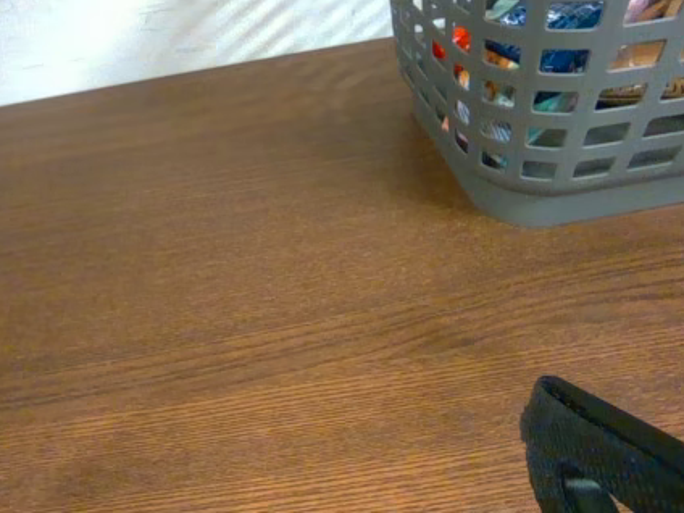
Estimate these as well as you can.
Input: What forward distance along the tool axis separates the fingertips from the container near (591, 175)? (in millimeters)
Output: Approx. 212 millimeters.
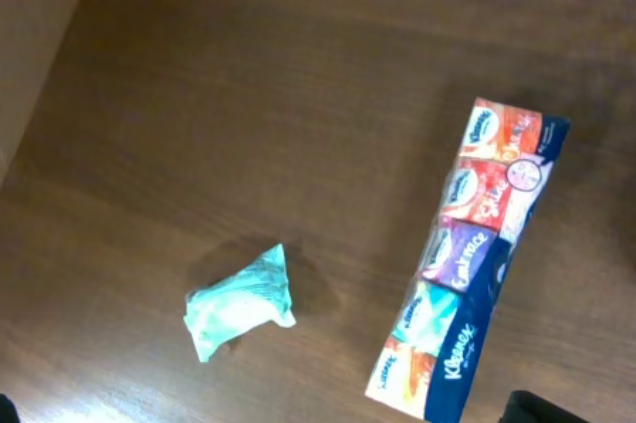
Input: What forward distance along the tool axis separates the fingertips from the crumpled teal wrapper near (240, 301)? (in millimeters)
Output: Approx. 299 millimeters.
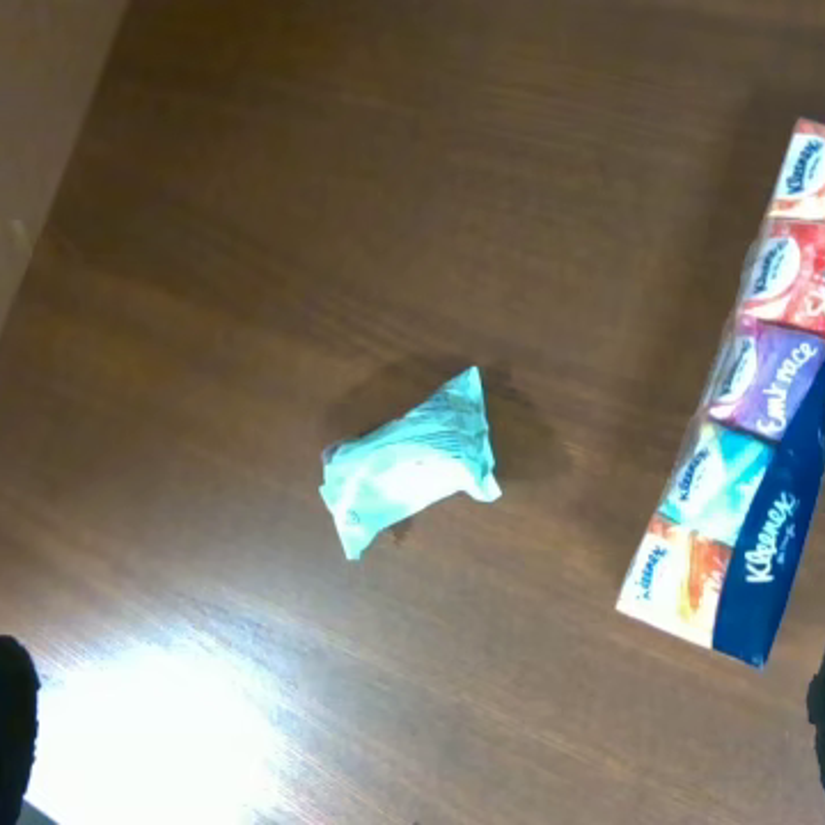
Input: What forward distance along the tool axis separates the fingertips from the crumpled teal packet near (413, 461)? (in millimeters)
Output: Approx. 302 millimeters.
